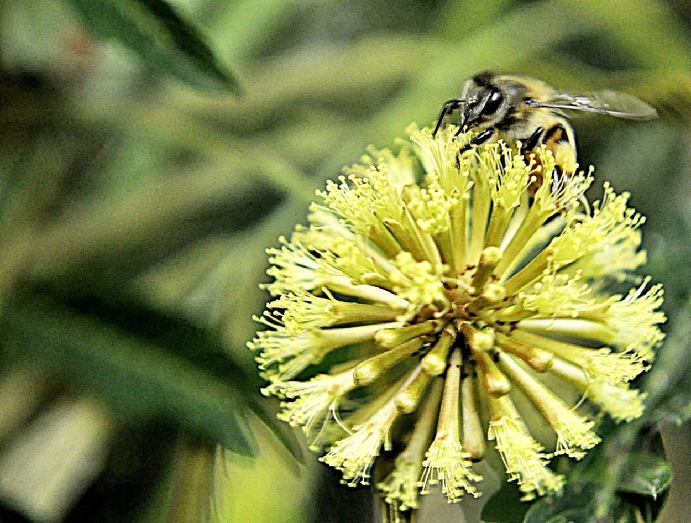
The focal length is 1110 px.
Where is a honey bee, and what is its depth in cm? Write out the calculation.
Position in the image: (532, 114)
Edges: (443, 110), (657, 116)
Size in pixels = sqrt((657 - 443)^2 + (116 - 110)^2) = 214 px
Actual size ≈ 1.5 cm
Depth = focal length * actual size / size in pixels = 1110 * 1.5 / 214 = 7.8 cm
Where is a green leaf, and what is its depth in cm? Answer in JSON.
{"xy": [646, 475], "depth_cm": 7.9}
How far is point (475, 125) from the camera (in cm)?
7.9
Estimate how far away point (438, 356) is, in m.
0.074
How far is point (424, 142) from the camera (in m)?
0.079
